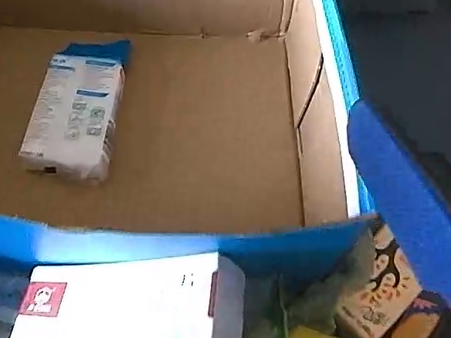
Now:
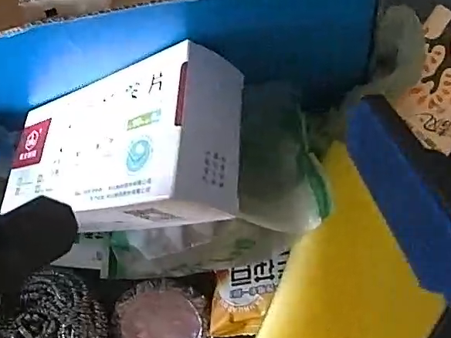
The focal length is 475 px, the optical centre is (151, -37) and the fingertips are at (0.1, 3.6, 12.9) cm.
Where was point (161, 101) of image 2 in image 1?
[191, 296]
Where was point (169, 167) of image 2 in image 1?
out of view
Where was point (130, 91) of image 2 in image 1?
[159, 282]
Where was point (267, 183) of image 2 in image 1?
out of view
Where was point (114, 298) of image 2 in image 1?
out of view
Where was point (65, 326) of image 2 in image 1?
out of view
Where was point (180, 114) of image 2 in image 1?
[210, 309]
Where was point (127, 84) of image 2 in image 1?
[155, 276]
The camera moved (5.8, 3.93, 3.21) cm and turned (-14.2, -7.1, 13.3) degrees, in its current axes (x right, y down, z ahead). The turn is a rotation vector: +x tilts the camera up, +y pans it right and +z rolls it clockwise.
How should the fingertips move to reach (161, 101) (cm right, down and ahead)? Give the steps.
In image 1: (191, 296)
Lens distortion: too large to triangulate
Depth ≈ 14.2 cm
Right of the camera ≈ 0.3 cm
Down from the camera ≈ 4.3 cm
From the fingertips = (right, down, depth) - fingertips = (0.3, 4.3, 14.2) - (0.1, 3.6, 12.9) = (0.2, 0.7, 1.3) cm
If I closed now, would that point be between the fingertips? maybe
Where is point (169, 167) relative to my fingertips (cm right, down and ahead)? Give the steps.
In image 1: out of view, so can't triangulate
Depth ≈ 12.2 cm
Right of the camera ≈ 0.5 cm
Down from the camera ≈ 5.6 cm
From the fingertips = (right, down, depth) - fingertips = (0.5, 5.6, 12.2) - (0.1, 3.6, 12.9) = (0.4, 2.0, -0.7) cm
If I closed now, would that point be between the fingertips? maybe
